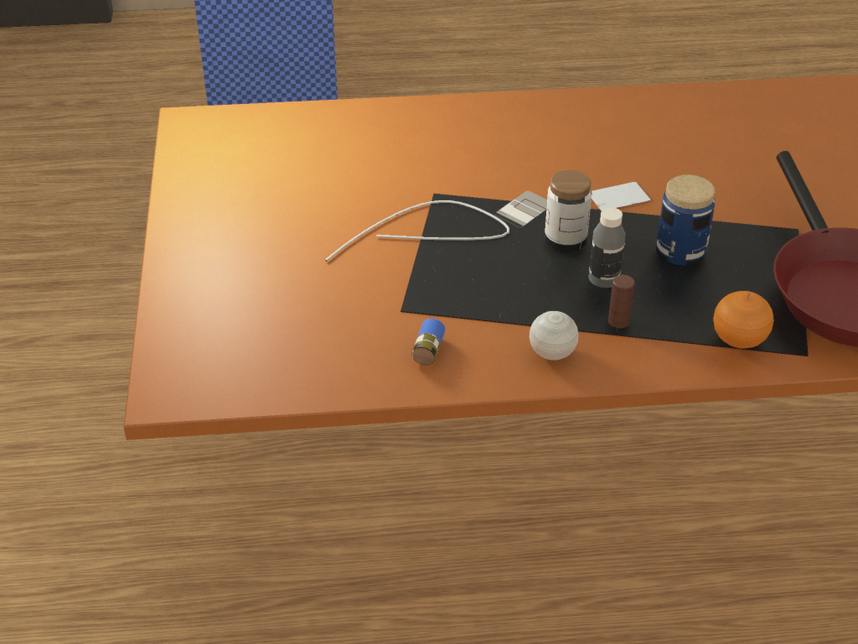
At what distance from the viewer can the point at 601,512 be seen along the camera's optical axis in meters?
2.723

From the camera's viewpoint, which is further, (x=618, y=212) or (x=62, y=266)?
(x=62, y=266)

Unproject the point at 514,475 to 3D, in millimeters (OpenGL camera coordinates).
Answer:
(183, -327, -2802)

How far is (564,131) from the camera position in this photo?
2229 millimetres

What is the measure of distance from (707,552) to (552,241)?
0.973 metres

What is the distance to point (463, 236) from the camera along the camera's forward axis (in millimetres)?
2004

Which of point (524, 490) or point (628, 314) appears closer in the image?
point (628, 314)

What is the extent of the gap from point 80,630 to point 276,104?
3.499 ft

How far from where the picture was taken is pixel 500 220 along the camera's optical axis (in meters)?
2.027

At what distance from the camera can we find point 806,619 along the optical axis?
2522mm

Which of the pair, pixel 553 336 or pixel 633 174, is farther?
pixel 633 174

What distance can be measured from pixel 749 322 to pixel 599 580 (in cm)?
97.8

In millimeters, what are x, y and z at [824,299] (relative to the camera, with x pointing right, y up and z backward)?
(569, 32, -1885)

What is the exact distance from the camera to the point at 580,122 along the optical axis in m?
2.251

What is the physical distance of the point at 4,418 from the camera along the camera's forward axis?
2.926 m

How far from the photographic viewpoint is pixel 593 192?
2.090 meters

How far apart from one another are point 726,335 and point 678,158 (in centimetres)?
48.1
